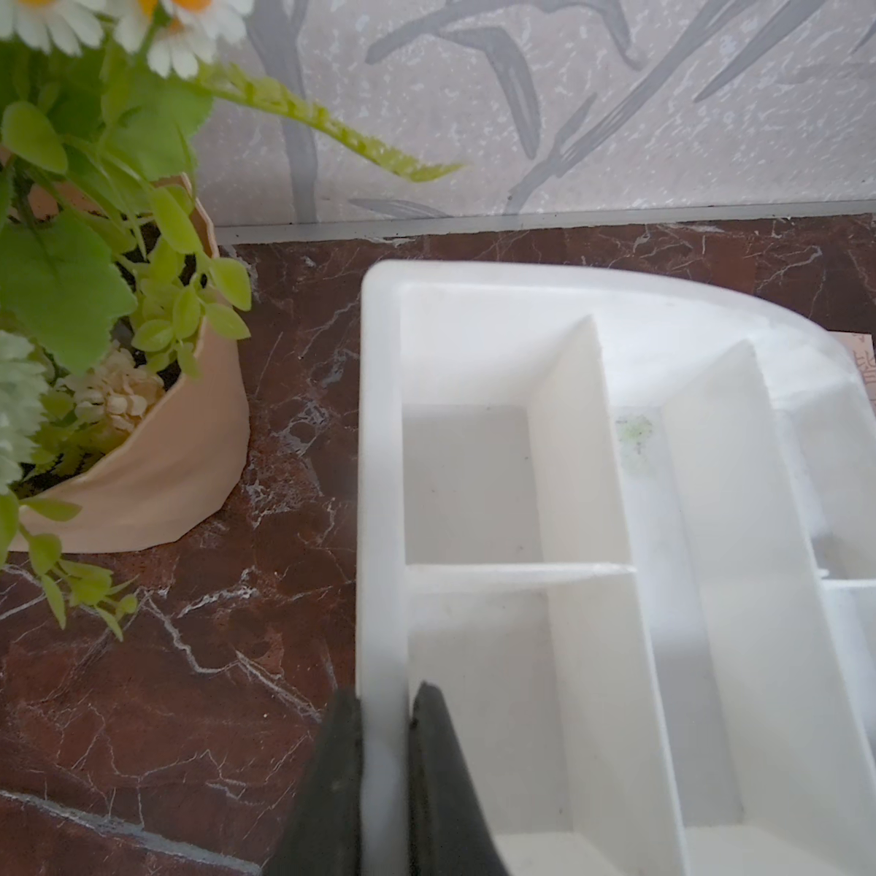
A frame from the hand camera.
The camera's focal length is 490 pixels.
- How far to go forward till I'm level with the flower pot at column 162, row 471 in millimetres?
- roughly 132 mm
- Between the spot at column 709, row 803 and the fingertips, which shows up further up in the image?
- the fingertips
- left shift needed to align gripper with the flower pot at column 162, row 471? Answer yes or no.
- yes
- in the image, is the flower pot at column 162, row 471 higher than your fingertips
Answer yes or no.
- yes
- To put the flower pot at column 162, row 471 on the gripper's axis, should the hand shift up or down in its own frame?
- down
